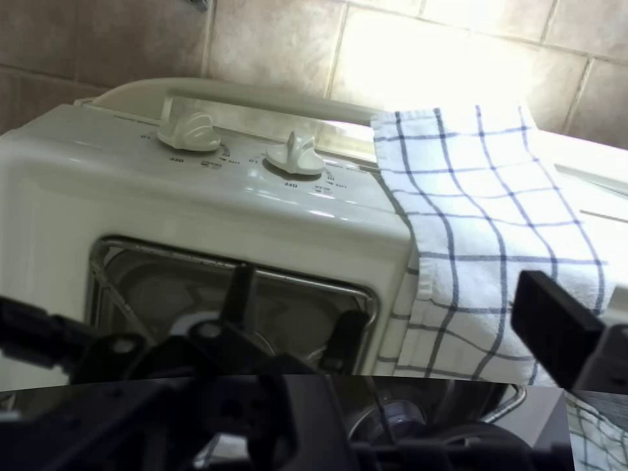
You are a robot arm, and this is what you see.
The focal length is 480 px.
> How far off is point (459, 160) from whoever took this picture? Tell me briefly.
Point (459, 160) lies at roughly 43.8 centimeters from the camera.
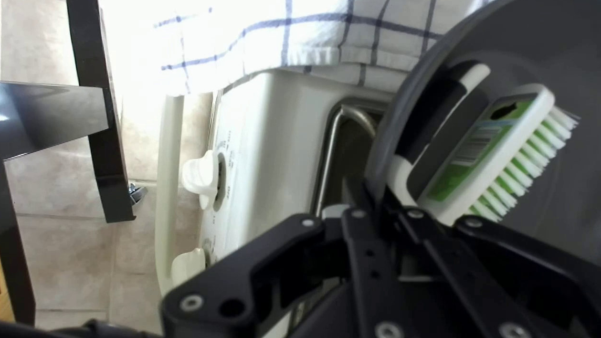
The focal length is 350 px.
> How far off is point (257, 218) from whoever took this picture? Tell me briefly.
Point (257, 218) lies at roughly 23.9 centimeters from the camera.
